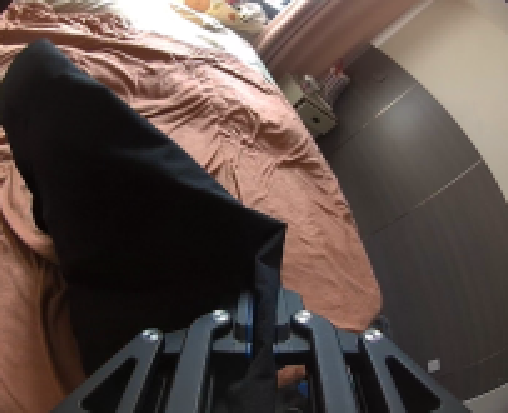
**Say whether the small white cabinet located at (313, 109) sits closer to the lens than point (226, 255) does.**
no

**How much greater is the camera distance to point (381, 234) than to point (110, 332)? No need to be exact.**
112 cm

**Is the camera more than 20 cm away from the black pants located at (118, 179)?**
no

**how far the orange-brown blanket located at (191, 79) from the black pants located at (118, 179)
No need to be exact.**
55 cm

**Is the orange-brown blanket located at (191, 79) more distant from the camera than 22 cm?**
yes

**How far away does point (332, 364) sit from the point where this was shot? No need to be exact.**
5 cm

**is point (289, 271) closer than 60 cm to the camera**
yes

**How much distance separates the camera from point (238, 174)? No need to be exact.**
46 cm

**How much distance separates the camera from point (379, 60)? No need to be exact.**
132 cm

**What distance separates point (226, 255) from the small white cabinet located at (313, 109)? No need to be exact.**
158 cm

